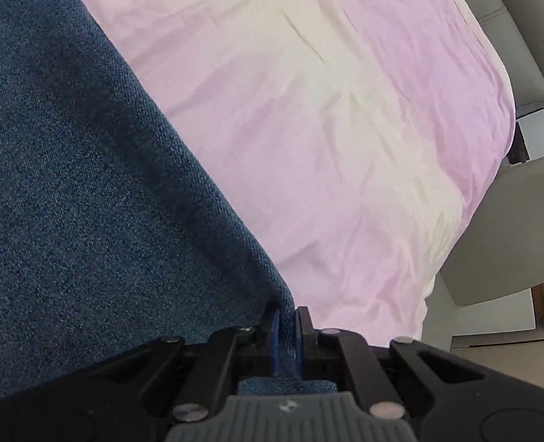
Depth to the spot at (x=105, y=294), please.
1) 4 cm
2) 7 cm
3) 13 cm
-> 3
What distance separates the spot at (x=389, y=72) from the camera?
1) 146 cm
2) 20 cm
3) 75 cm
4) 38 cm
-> 4
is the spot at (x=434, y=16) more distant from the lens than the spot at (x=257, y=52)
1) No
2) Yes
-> 2
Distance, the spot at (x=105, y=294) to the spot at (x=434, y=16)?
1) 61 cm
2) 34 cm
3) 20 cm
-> 1
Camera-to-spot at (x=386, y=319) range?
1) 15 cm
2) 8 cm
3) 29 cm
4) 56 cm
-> 3
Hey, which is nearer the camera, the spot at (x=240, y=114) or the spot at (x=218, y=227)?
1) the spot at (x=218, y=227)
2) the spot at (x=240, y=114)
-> 1
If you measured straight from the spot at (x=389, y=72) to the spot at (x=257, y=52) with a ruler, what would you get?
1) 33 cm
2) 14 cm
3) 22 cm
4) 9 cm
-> 3
